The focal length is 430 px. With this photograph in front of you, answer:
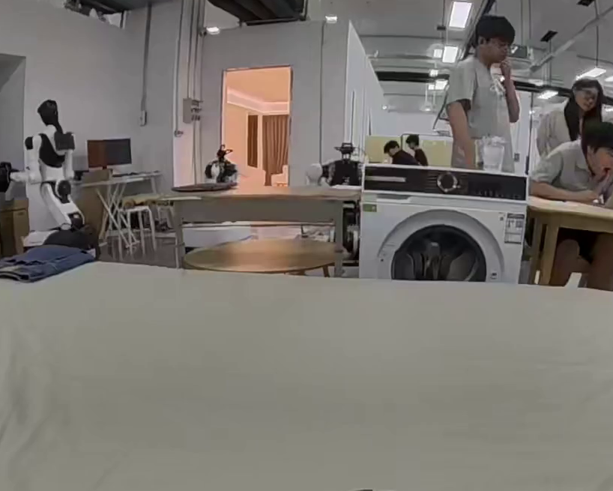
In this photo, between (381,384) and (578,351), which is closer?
(381,384)

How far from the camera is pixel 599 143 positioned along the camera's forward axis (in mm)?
1779

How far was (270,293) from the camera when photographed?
35.86 inches

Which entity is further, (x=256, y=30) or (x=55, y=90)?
(x=256, y=30)

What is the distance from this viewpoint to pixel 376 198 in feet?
4.763

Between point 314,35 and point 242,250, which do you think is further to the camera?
point 314,35

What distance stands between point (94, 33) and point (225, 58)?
2.090m

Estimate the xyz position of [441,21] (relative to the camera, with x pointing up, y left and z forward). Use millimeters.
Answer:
(4726, -2587, 7828)

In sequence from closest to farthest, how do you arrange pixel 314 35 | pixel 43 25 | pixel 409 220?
pixel 409 220, pixel 43 25, pixel 314 35

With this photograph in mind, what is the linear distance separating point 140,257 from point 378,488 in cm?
416.7

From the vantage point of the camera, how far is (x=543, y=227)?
1.383 m

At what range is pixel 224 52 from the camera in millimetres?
6386

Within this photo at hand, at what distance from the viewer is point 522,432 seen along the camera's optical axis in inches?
14.87

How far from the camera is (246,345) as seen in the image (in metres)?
0.625

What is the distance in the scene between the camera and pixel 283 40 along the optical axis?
6.169m

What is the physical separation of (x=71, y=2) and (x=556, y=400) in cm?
684.1

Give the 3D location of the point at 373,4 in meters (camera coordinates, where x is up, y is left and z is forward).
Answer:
(5.085, -1.214, 8.062)

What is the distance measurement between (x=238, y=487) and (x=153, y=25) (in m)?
6.955

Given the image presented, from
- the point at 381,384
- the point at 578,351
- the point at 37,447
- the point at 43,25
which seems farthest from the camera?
the point at 43,25

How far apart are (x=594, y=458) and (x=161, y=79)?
264.24 inches

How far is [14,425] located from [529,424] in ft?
1.930

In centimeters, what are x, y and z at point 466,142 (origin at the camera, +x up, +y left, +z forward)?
(49.1, -71.3, 183.1)

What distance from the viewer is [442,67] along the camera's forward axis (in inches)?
318.43
